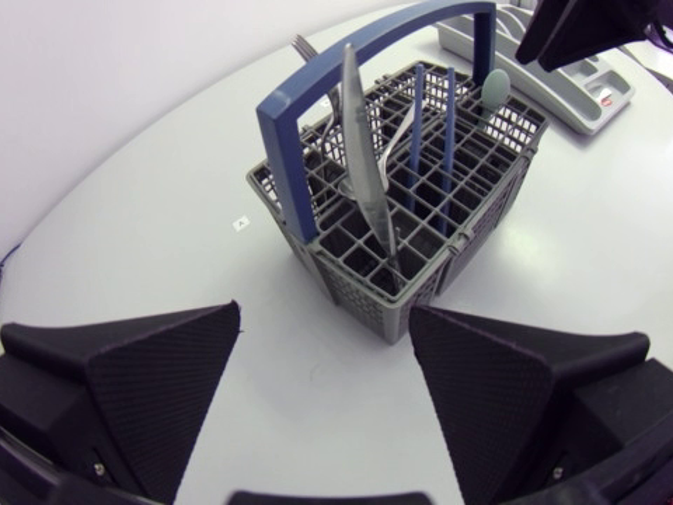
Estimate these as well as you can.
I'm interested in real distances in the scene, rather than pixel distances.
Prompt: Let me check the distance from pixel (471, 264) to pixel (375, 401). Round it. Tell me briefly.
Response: Around 0.16 m.

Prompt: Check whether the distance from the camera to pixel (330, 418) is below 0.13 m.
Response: Nope

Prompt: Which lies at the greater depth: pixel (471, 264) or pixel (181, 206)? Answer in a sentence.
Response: It would be pixel (181, 206).

